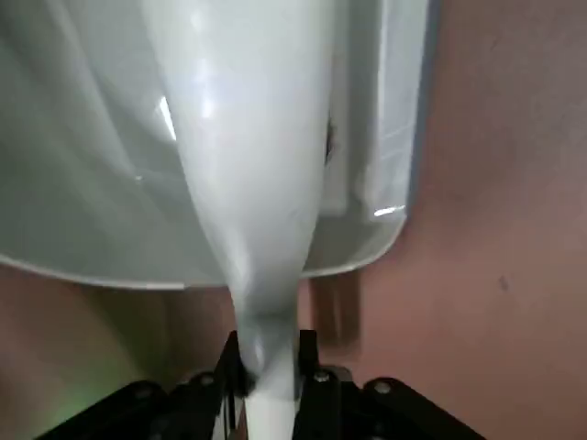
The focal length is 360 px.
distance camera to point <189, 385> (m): 0.107
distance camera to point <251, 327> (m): 0.120
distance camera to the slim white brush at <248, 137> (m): 0.089
